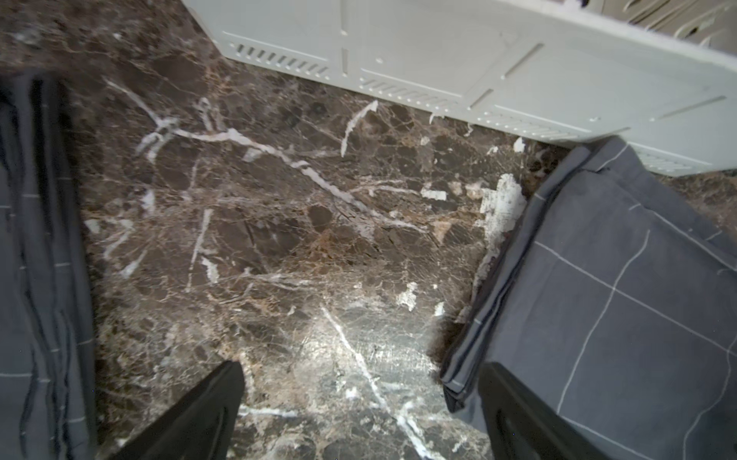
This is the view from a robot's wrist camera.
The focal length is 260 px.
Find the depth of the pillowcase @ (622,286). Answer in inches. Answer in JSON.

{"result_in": 7.5}

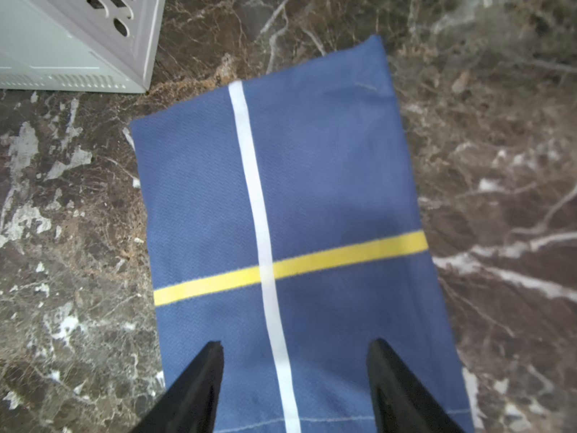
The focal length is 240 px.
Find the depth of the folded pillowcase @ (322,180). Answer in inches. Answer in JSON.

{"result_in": 5.5}

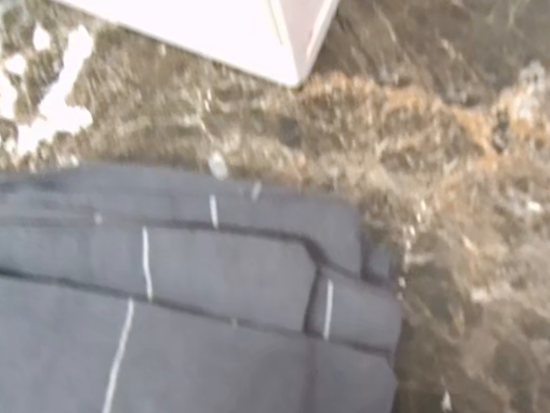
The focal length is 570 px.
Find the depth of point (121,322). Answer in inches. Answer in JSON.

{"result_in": 6.3}

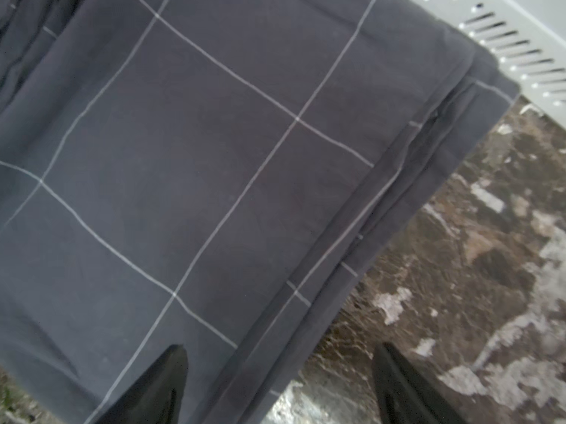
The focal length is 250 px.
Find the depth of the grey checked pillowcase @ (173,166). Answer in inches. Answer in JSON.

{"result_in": 4.9}

